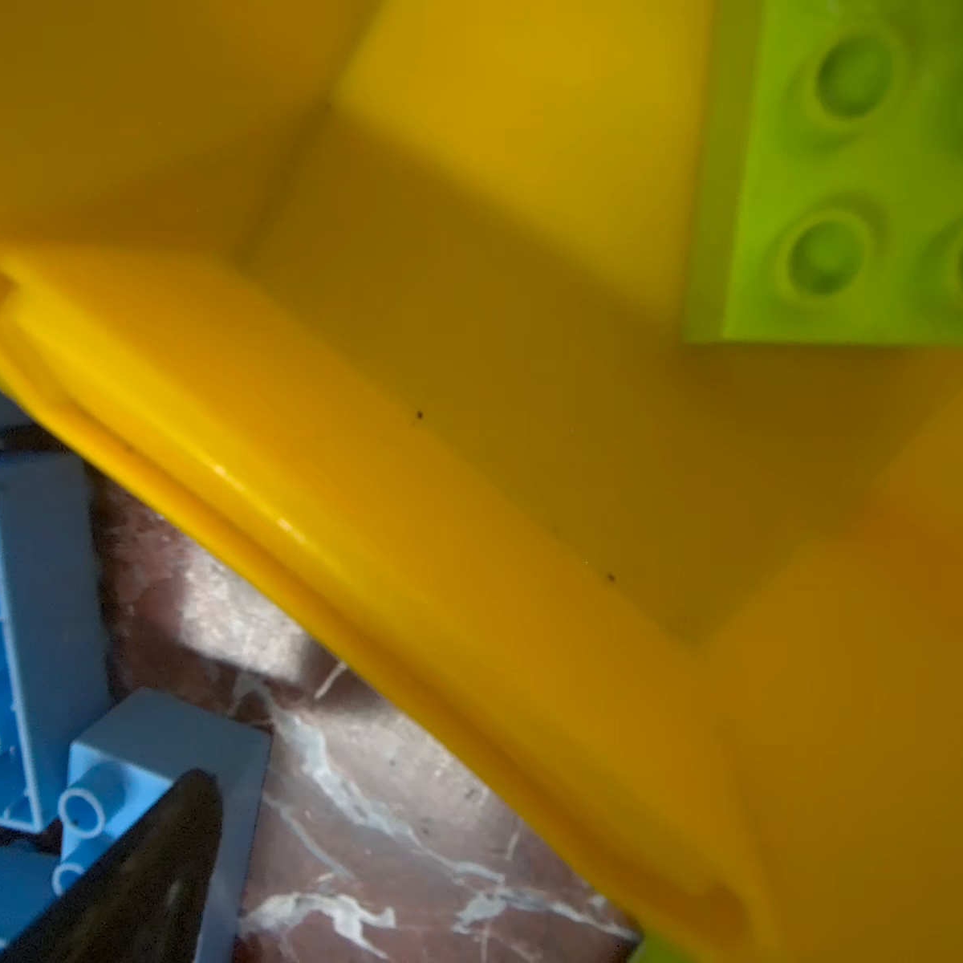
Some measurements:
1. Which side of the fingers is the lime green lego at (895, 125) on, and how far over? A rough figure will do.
right by 2 in
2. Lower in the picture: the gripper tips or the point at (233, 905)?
the point at (233, 905)
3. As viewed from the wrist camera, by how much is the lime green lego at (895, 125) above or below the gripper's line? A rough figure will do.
up by 4 in
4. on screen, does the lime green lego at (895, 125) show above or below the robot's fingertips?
above
